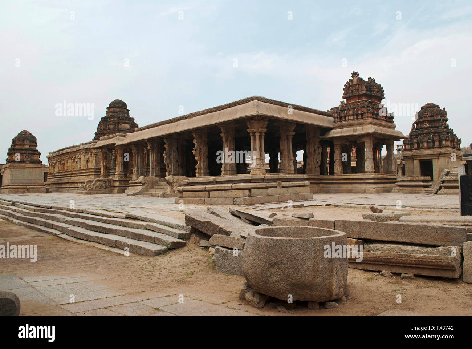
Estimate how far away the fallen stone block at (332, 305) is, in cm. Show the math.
Edges: (324, 305), (339, 305)
Real size ≈ 14.3 cm
Size in pixels = 339 − 324 = 15 px
Focal length ≈ 350 px
Depth = focal length × real size ÷ size in pixels = 350 × 14.3 ÷ 15 = 333.7 cm
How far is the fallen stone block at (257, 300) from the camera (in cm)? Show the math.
Edges: (245, 293), (266, 303)
Real size ≈ 23.6 cm
Size in pixels = √((266 − 245)² + (303 − 293)²) = 23 px
Depth = focal length × real size ÷ size in pixels = 350 × 23.6 ÷ 23 = 359.1 cm
